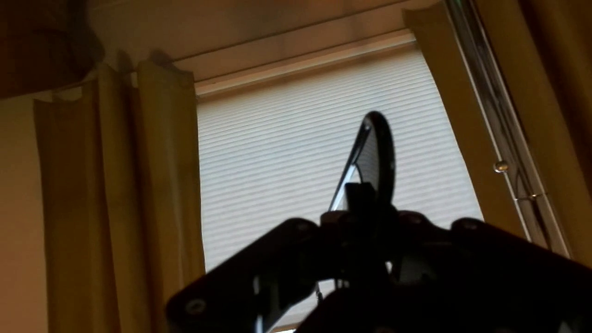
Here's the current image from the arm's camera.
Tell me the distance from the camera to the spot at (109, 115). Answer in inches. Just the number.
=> 42.1
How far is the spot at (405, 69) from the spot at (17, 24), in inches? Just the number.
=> 49.7
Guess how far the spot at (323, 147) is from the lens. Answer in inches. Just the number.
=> 45.5
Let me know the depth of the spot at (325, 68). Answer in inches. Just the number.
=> 48.2
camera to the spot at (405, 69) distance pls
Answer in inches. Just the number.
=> 46.5
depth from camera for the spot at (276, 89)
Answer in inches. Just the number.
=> 48.2
